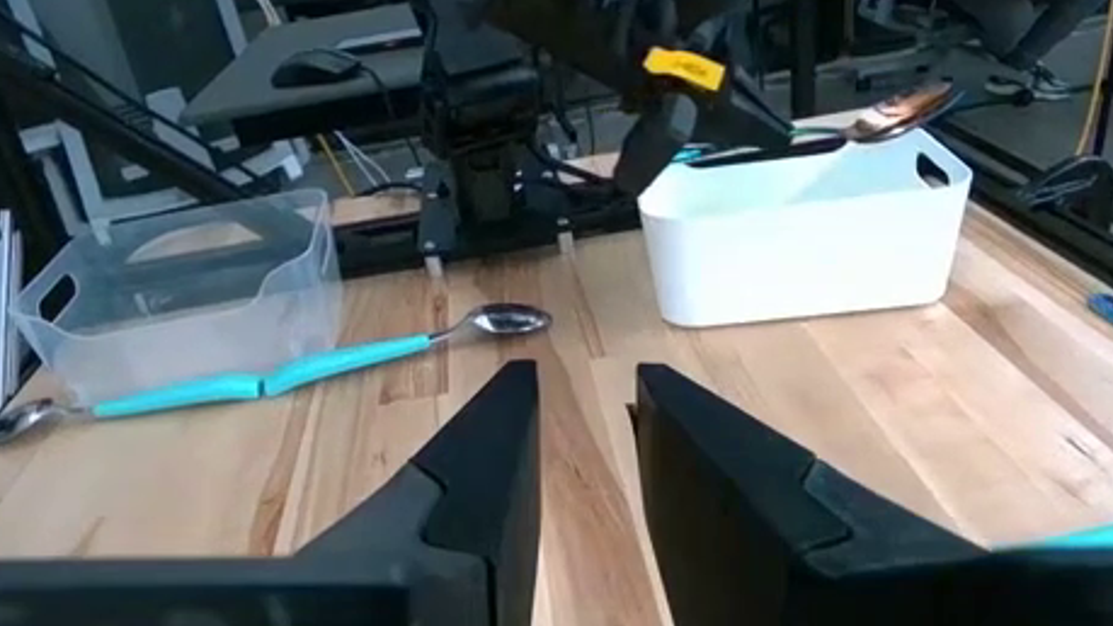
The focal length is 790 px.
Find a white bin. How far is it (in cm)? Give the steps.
Location: (815, 234)
Opposite edges: (651, 256), (963, 212)
Apparent size = sqrt((963 - 651)**2 + (256 - 212)**2) = 315 px
Real size ~ 18.1 cm
Distance = focal length * real size / apparent size = 790 * 18.1 / 315 = 45.4 cm
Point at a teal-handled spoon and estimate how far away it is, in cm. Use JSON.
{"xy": [503, 319], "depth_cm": 53.8}
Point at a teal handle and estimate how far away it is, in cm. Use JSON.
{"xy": [347, 360], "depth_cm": 51.1}
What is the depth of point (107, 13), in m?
1.827
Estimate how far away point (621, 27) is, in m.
0.441
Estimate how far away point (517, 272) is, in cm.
60.9
